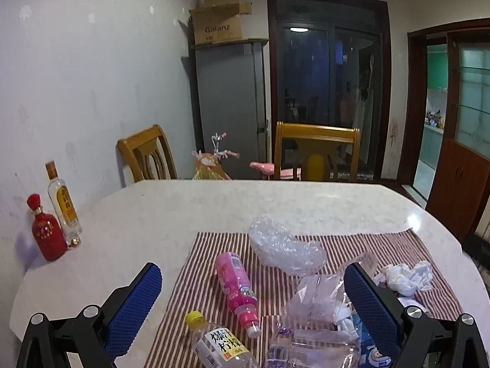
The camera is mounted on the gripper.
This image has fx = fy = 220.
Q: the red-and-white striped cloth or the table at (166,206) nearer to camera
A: red-and-white striped cloth
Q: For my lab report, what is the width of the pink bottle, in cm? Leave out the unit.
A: 4.6
